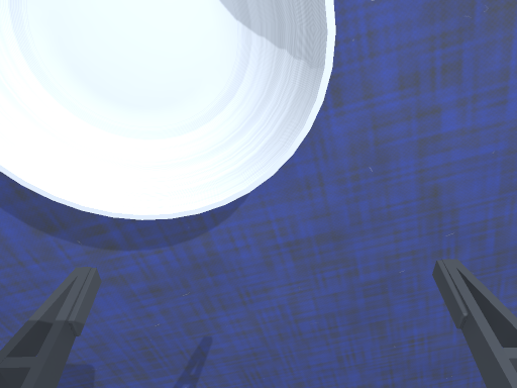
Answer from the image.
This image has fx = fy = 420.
The along-axis distance from the fingertips to pixel column 251, row 105 works out to 0.099 meters.
Taken left-right from the claw, the bowl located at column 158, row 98 is located 0.048 meters to the left.
Measured against the claw, pixel column 466, row 16 lies right.
Compared with the fingertips, pixel column 251, row 105 sits off to the side by 0.005 meters to the left.
Distance from the claw tips to pixel column 292, row 29 is estimated at 0.101 meters.
